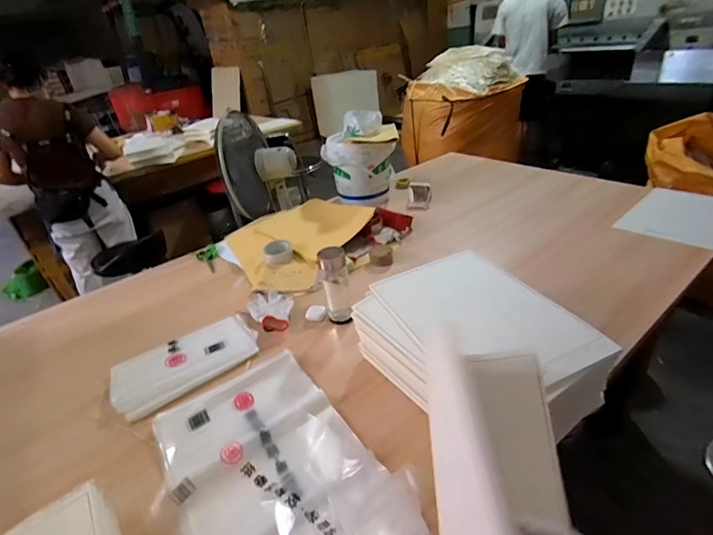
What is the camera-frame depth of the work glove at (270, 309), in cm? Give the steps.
Opposite edges: (246, 307), (293, 307)
Actual size across the view ~ 12.3 cm
Size in pixels = 293 - 246 = 47 px
Focal length ~ 390 px
Depth = focal length * actual size / size in pixels = 390 * 12.3 / 47 = 102.1 cm
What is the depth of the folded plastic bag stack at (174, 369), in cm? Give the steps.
Opposite edges: (110, 404), (256, 331)
Actual size across the view ~ 37.6 cm
Size in pixels = sqrt((256 - 110)**2 + (404 - 331)**2) = 163 px
Depth = focal length * actual size / size in pixels = 390 * 37.6 / 163 = 90.0 cm
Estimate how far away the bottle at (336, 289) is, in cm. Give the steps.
Opposite edges: (329, 247), (344, 323)
Actual size across the view ~ 18.6 cm
Size in pixels = sqrt((344 - 329)**2 + (323 - 247)**2) = 77 px
Depth = focal length * actual size / size in pixels = 390 * 18.6 / 77 = 94.2 cm
